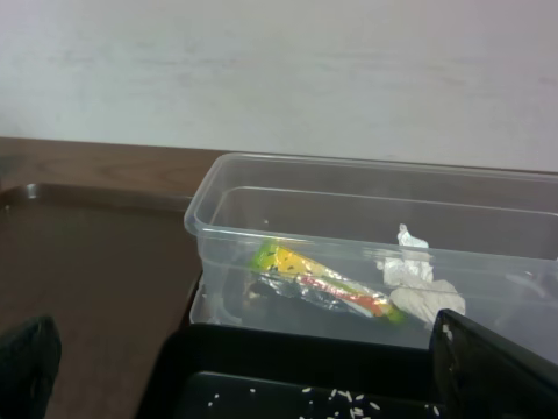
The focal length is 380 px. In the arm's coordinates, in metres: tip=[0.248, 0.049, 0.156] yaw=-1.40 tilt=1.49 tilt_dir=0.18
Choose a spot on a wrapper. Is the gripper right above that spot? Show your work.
Wrapper: at (291, 272)
Spot straight below the gripper: below the image
Error right in the image ≈ 0.035 m
Error up in the image ≈ 0.154 m
Image right, in the arm's axes = (cos(yaw), sin(yaw)) = (cos(-1.40), sin(-1.40)) = (0.170, -0.985)
Image up, in the arm's axes = (-sin(yaw), cos(yaw)) = (0.985, 0.170)
Move = error right · image right + error up · image up = 0.035 · (0.170, -0.985) + 0.154 · (0.985, 0.170) = (0.158, -0.008) m
Target = tip + move = (0.248, 0.049) + (0.158, -0.008) = (0.406, 0.041) m
Distance to move = √(0.158² + (-0.008)²) = 0.158 m
Lined up (within 0.02 m)? 0.158 ≥ 0.02, so no
